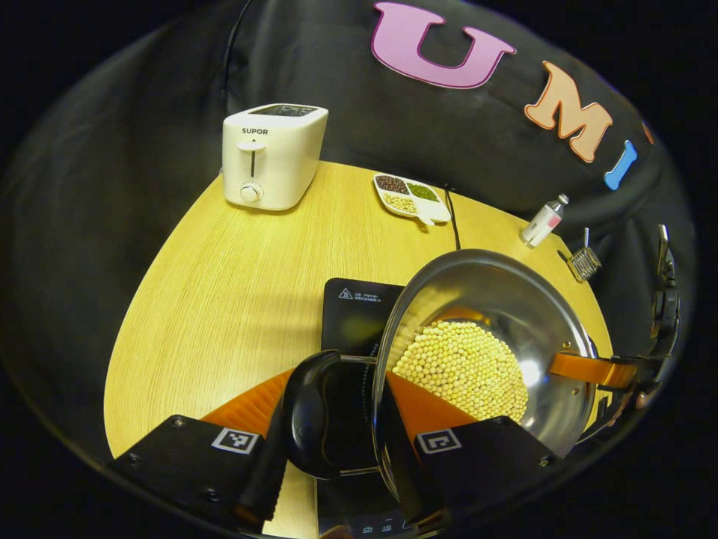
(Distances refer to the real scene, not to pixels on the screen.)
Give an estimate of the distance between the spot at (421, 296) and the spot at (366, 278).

14.5 cm.

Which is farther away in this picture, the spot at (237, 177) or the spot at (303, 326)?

The spot at (237, 177).

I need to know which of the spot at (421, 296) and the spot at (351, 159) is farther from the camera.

The spot at (351, 159).

